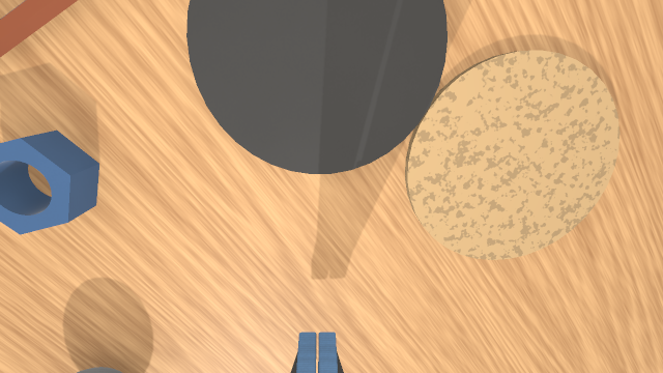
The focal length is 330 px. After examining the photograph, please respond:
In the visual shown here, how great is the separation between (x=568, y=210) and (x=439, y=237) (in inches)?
2.28

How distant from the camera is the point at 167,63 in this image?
12.1cm

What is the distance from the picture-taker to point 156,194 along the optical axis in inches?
5.36

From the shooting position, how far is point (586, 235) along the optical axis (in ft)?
0.508

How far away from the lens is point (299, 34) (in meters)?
0.116

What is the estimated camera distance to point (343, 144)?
0.130 metres

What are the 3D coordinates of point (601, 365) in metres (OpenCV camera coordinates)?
(0.150, 0.099, 0.182)

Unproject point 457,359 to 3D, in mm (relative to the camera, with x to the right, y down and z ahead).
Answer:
(67, 92, 175)

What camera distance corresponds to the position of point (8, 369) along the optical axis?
0.524ft

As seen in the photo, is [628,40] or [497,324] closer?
[628,40]

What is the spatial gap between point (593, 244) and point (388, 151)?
0.112 metres

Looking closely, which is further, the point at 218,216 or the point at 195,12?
the point at 218,216

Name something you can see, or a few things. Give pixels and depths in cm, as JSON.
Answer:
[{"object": "coaster", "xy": [512, 154], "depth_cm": 13.5}, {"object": "pencil", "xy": [28, 21], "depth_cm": 10.7}, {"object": "nut", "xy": [61, 173], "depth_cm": 11.4}]

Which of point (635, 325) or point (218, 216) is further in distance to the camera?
point (635, 325)

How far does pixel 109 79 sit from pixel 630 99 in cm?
20.5

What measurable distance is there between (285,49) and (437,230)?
9.7 centimetres

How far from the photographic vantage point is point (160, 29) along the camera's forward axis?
117mm

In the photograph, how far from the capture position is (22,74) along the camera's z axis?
0.119 m
